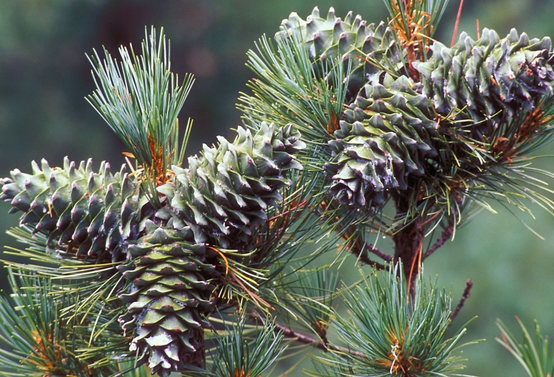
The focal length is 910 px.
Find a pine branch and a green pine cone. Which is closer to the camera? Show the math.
Pine branch: at (462, 299), depth ≈ 80.2 cm
Green pine cone: at (168, 297), depth ≈ 65.3 cm
Compare the depths: 65.3 < 80.2
Closer: green pine cone
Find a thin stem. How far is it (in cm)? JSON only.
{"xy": [314, 341], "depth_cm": 82.7}
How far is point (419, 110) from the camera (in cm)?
68.0
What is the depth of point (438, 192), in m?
0.721
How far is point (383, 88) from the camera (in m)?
0.682
